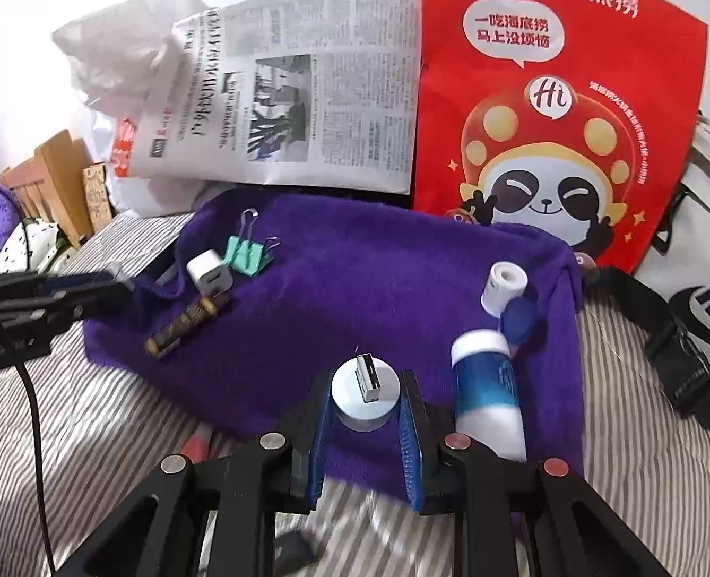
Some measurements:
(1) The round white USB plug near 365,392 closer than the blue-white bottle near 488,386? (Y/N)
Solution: Y.
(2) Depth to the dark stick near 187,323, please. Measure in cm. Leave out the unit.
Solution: 22.2
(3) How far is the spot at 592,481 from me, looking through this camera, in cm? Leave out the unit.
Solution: 13.3
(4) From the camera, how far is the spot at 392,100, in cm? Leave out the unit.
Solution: 23.3
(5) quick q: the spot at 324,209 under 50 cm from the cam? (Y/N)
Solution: Y.
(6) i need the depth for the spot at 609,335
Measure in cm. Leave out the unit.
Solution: 21.1
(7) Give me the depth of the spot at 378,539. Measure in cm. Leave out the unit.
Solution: 13.0
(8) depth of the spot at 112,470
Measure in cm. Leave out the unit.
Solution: 14.9
